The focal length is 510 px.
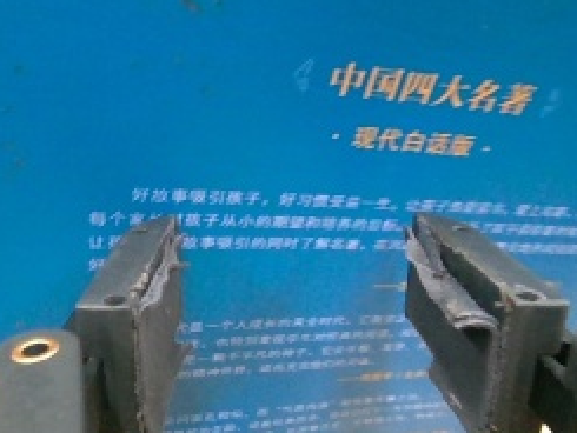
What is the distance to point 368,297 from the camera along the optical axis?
14.1 centimetres

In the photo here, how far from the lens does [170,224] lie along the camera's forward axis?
10.7 cm

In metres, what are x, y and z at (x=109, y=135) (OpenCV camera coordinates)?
(-0.036, -0.016, 0.100)

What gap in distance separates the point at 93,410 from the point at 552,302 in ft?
0.201

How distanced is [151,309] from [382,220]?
0.226ft

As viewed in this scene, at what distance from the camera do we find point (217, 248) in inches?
4.70

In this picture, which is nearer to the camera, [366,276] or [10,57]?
[10,57]

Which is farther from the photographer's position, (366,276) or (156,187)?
(366,276)

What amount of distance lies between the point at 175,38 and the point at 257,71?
17mm

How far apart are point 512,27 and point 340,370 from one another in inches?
4.08

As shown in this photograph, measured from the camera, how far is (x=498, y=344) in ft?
0.239

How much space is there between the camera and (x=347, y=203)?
121 millimetres

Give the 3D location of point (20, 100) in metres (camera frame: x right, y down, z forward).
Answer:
(-0.050, -0.022, 0.092)

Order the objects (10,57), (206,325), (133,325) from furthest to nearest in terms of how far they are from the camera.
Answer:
1. (206,325)
2. (10,57)
3. (133,325)

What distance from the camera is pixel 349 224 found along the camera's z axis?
0.409ft

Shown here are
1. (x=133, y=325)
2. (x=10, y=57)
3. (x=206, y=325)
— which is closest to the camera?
(x=133, y=325)

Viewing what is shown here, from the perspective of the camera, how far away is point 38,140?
0.097 meters

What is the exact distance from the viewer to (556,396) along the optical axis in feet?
0.229

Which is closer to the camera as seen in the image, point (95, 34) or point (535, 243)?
point (95, 34)

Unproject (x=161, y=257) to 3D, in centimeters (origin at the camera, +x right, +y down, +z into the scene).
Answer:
(-2.1, 0.7, 8.4)

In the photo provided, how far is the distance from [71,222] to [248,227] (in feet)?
0.128

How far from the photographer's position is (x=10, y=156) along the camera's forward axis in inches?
3.84

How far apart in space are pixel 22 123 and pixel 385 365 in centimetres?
12.2
